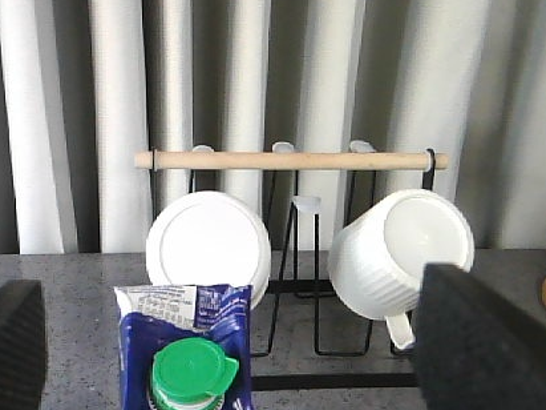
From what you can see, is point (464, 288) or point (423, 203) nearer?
point (464, 288)

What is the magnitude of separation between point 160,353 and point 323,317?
344 millimetres

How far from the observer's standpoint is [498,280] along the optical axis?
2.258 feet

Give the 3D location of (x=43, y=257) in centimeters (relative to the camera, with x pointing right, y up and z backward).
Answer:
(-23.5, -5.3, -66.8)

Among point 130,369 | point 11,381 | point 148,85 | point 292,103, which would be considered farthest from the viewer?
point 292,103

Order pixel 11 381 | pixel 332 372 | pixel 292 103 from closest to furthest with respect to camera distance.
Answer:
pixel 11 381, pixel 332 372, pixel 292 103

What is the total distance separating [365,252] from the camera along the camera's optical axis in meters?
0.467

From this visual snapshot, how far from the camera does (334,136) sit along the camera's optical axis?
2.143 ft

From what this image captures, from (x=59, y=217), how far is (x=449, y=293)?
0.602 m

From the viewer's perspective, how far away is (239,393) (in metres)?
0.268

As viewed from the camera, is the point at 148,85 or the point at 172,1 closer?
the point at 172,1

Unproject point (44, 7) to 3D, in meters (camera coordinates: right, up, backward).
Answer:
(-0.201, 0.173, -0.556)

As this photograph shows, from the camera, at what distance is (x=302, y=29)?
24.85 inches

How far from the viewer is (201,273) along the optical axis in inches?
17.45

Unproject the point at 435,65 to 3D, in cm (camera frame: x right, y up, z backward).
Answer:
(15.5, 13.3, -62.1)

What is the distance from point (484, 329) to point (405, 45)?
58.6 cm

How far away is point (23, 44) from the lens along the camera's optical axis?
562 mm

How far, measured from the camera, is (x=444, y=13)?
23.52 inches

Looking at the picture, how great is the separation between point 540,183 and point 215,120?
0.355 m

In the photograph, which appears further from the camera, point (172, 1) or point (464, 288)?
point (172, 1)

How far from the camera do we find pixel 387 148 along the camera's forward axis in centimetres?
69.6

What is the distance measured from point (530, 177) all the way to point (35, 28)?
20.70 inches

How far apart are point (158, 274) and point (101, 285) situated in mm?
216
